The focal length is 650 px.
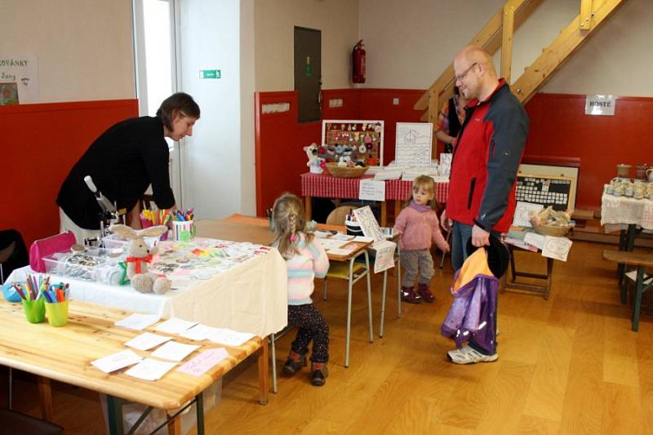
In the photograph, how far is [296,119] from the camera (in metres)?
6.89

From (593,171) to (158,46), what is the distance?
16.3 ft

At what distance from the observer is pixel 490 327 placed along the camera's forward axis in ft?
12.4

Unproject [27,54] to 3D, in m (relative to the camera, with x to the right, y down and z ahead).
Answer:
(-1.78, -0.97, 3.89)

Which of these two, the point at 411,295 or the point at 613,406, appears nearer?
the point at 613,406

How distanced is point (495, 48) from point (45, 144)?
17.4 feet

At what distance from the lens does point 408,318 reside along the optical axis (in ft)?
15.0

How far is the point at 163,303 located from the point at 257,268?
2.22 ft

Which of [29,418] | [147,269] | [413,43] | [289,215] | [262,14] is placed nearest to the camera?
[29,418]

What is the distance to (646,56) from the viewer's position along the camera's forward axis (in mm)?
7020

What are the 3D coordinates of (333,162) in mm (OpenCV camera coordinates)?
(62, -498, 5863)

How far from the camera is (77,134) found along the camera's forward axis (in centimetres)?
429

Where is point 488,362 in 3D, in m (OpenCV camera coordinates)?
(0.97, 0.87, 3.89)

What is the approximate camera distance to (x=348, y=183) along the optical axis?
557 cm

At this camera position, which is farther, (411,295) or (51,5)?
(411,295)

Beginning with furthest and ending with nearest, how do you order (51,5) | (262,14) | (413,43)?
(413,43), (262,14), (51,5)

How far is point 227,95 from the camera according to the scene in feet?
19.1

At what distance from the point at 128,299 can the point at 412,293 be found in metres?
2.75

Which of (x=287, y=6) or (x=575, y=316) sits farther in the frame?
(x=287, y=6)

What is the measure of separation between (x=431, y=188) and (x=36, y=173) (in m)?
2.61

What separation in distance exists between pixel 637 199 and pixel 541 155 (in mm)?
2926

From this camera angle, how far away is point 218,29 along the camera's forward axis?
223 inches

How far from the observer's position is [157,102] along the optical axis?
5.48 metres
